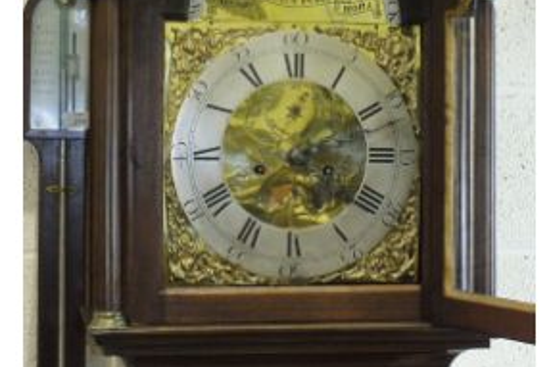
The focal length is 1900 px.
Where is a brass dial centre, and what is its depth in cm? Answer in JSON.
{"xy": [294, 154], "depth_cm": 239.7}
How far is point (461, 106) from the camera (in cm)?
237.4
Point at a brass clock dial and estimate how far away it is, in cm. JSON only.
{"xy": [292, 154], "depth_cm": 239.7}
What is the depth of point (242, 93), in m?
2.387
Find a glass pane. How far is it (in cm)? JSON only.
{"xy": [517, 118], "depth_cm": 237.8}
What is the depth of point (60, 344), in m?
2.561
